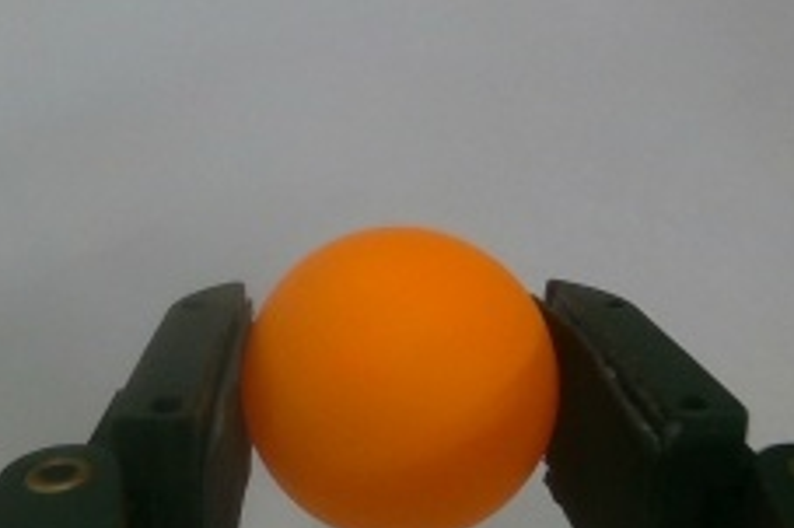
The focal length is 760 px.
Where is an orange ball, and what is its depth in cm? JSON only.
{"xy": [400, 368], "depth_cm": 7.1}
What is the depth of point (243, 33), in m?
0.278
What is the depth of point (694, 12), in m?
0.350
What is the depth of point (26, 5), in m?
0.261
